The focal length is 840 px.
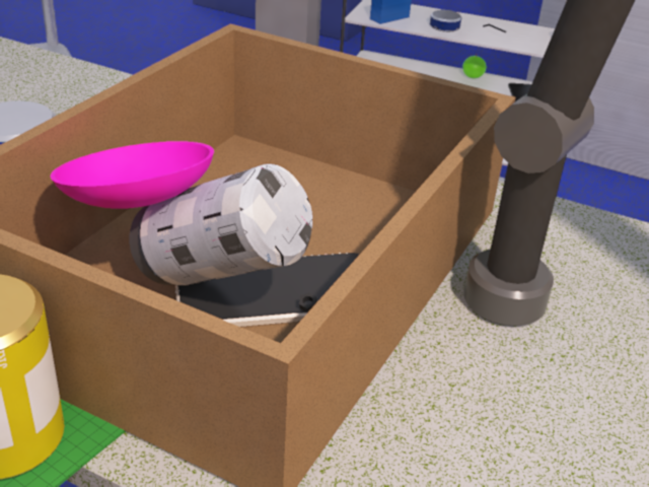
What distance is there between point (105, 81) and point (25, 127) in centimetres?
20.3

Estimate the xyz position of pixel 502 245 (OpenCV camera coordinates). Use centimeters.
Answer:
(13.8, 0.1, 65.3)

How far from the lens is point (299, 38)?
8.811ft

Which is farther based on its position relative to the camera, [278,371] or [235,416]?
[235,416]

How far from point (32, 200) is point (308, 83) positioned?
299 millimetres

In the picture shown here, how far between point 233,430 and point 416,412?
150mm

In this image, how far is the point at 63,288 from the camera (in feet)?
1.69

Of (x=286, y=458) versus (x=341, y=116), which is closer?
(x=286, y=458)

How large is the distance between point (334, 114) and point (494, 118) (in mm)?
183

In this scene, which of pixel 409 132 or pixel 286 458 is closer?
pixel 286 458

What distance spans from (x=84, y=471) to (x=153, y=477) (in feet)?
0.15

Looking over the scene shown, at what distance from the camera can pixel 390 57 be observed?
8.374ft

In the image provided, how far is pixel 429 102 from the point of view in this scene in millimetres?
775

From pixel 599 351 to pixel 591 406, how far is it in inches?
2.51

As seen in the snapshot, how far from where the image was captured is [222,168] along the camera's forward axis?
845mm

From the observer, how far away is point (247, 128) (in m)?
0.89

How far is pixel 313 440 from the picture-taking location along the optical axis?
20.95 inches

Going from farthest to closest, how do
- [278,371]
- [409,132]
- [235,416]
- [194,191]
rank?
[409,132]
[194,191]
[235,416]
[278,371]

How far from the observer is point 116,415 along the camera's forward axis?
557 millimetres

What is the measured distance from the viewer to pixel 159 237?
619mm

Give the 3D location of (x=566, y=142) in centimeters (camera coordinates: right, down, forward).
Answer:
(16.6, -6.9, 57.9)

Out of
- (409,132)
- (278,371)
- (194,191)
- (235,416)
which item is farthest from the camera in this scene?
(409,132)

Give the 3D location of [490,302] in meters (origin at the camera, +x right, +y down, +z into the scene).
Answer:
(0.131, 0.047, 0.666)
